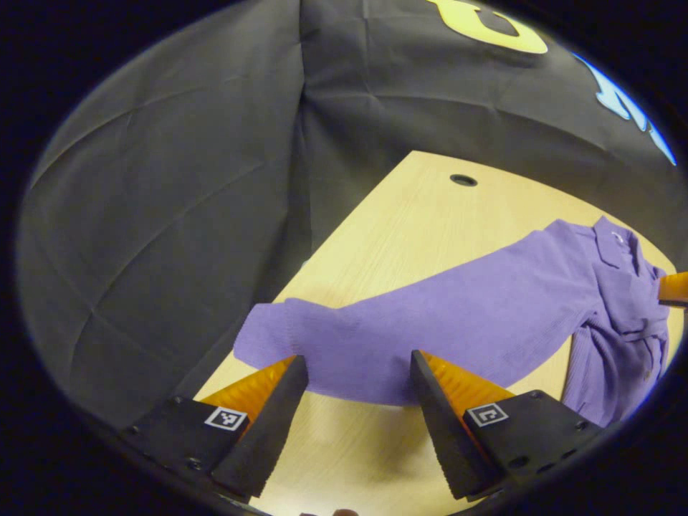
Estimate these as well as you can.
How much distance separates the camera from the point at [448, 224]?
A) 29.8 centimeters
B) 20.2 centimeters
A)
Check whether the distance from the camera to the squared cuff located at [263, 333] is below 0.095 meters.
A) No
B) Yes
A)
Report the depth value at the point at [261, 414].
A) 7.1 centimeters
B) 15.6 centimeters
A)
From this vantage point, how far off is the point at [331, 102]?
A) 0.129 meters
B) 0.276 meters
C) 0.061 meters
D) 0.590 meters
D)
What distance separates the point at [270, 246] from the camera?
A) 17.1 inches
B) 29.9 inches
B)
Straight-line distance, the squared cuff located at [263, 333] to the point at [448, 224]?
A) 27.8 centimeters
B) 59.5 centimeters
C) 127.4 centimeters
A)
